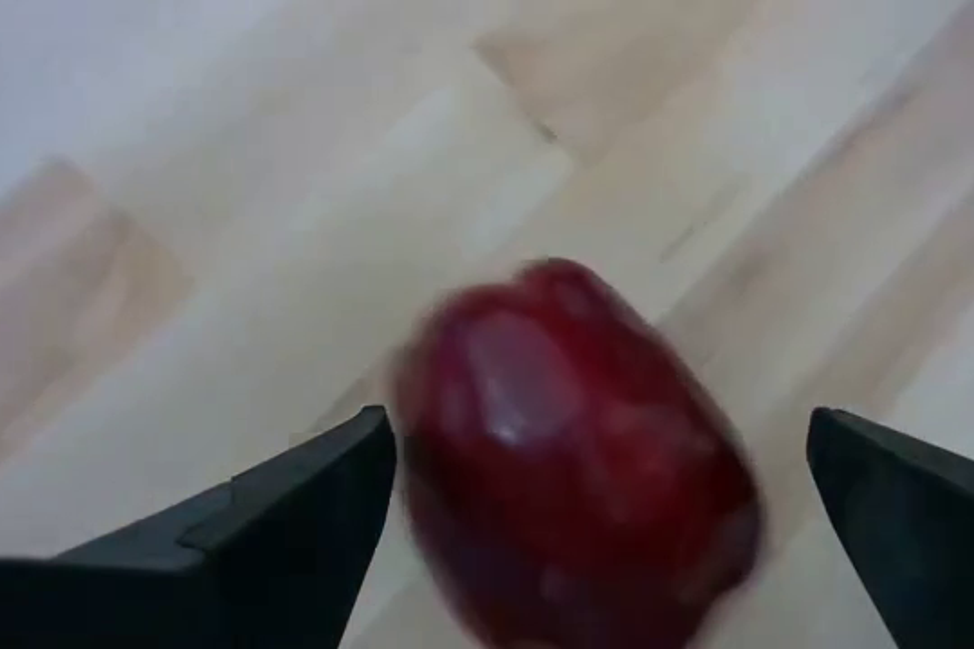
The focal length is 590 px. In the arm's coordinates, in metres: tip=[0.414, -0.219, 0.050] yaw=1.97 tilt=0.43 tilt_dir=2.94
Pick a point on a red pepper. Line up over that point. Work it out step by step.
Red pepper: at (581, 489)
Spot straight below the gripper: (542, 401)
Error right in the picture ≈ -0.005 m (measured parallel to the ground, though from here the point appears right of the landing spot)
Error up in the picture ≈ -0.010 m
Picture right, in the arm's axes = (cos(yaw), sin(yaw)) = (cos(1.97), sin(1.97)) = (-0.389, 0.921)
Picture up, in the arm's axes = (-sin(yaw), cos(yaw)) = (-0.921, -0.389)
Move = error right · picture right + error up · picture up = -0.005 · (-0.389, 0.921) + (-0.010) · (-0.921, -0.389) = (0.011, -0.001) m
New position = tip + move = (0.414, -0.219) + (0.011, -0.001) = (0.425, -0.220) m
Length of the move = √(0.011² + (-0.001)²) = 0.011 m
Lined up already (within 0.02 m)? 0.011 < 0.02, so yes
